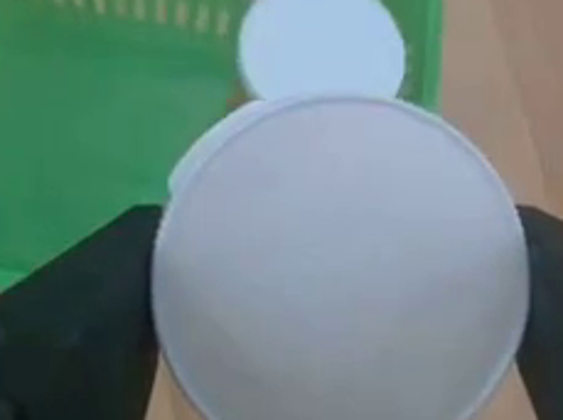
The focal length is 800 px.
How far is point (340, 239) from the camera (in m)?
0.091
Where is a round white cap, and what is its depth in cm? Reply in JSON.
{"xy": [338, 315], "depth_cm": 9.0}
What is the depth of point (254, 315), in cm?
9.0
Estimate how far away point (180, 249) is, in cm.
9.1
